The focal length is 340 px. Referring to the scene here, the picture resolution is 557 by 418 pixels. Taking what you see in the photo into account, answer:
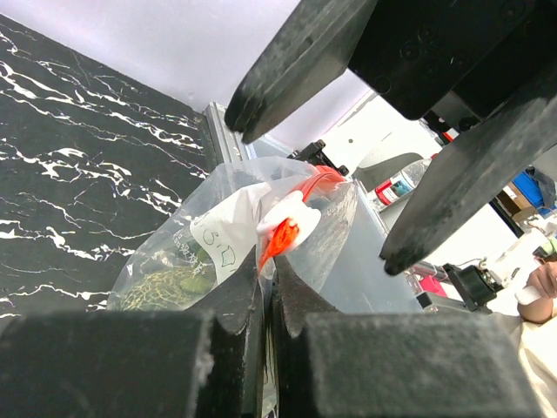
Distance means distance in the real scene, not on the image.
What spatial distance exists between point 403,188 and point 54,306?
0.866 m

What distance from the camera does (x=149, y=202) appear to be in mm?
399

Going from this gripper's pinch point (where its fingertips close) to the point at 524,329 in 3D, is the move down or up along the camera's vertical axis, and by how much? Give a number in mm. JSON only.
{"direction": "down", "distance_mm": 305}

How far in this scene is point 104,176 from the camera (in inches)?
14.83

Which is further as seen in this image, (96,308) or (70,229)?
(70,229)

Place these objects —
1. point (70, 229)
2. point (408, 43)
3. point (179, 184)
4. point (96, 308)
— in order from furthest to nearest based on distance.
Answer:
point (179, 184), point (70, 229), point (96, 308), point (408, 43)

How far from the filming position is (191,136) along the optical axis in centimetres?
55.5

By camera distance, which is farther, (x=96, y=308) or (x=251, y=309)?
(x=96, y=308)

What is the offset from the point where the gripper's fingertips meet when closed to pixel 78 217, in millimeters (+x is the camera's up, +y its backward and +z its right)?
(13, -174, -183)

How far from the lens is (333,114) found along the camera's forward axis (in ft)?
2.548

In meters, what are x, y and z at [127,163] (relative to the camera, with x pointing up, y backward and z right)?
(0.058, -0.414, -0.177)

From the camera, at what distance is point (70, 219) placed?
0.317 m

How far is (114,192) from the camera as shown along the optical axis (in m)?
0.372

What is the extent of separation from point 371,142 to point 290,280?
1.273ft

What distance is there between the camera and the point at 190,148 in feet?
1.738

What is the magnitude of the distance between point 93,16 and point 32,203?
34.3 cm

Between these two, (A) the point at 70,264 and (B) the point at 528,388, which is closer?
(B) the point at 528,388

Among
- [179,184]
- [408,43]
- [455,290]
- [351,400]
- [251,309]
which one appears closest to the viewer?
[351,400]

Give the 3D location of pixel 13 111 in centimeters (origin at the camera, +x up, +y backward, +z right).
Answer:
(10.2, -34.7, -26.7)

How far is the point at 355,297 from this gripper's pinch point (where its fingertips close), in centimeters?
48.3

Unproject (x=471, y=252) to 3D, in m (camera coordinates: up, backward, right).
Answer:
(-0.254, -2.060, 1.212)

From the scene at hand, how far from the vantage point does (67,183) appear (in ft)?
1.108

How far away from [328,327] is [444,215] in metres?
0.064

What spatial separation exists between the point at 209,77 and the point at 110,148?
28.8 cm

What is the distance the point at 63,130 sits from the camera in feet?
1.237

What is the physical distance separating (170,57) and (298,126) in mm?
323

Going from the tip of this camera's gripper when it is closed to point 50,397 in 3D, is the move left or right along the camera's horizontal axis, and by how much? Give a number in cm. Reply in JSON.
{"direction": "left", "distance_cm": 1.7}
